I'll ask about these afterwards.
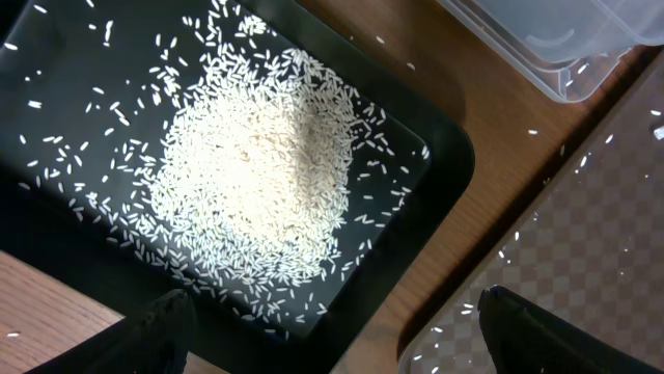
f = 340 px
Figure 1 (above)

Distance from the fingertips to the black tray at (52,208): 20.6 centimeters.
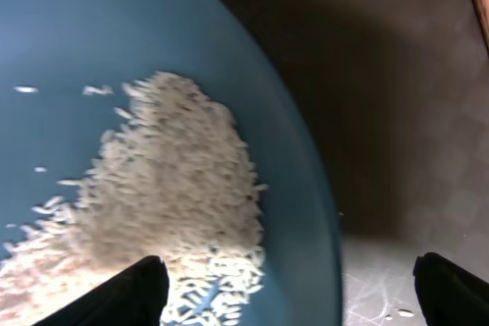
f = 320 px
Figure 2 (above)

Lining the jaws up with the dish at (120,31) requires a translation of 5.9 centimeters left and 6.4 centimeters up.
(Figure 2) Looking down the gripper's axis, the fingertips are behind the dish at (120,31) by 5.1 centimeters.
